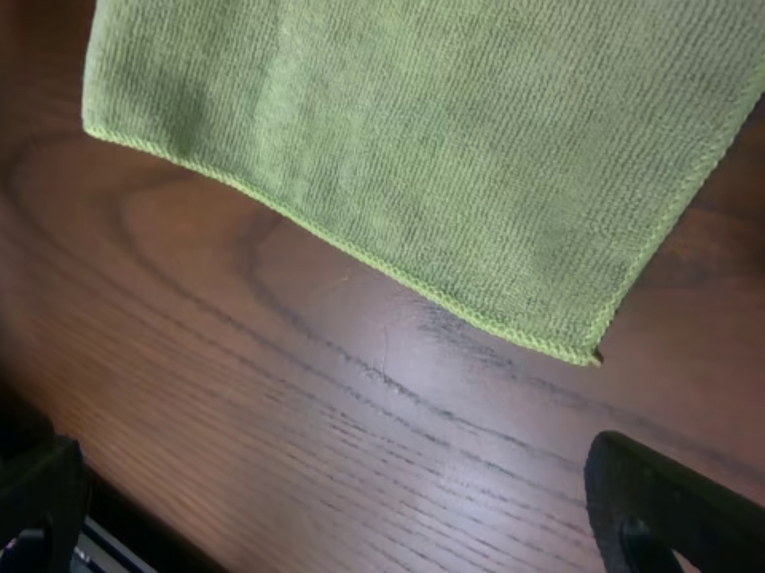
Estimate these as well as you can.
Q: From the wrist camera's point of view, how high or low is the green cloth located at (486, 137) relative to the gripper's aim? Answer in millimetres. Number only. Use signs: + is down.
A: -46
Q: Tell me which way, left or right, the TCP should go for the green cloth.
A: right
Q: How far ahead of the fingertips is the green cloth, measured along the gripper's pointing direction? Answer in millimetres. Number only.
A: 95
